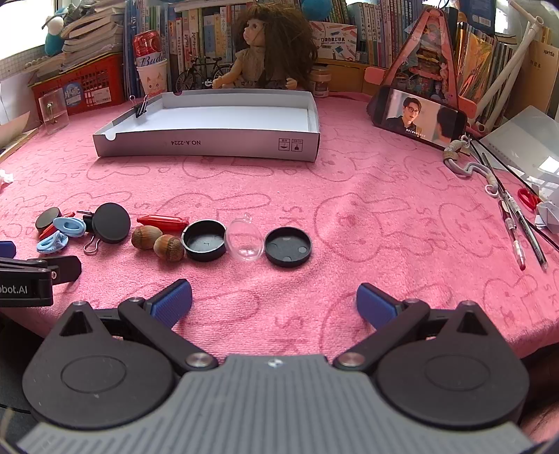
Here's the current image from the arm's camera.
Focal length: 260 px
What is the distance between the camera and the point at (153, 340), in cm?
6.2 cm
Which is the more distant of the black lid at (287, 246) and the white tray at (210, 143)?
The white tray
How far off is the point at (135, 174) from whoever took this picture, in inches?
10.3 in
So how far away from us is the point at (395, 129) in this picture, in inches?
15.5 in
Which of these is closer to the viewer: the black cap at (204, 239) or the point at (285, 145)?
The black cap at (204, 239)
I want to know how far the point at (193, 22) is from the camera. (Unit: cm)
49.1 cm
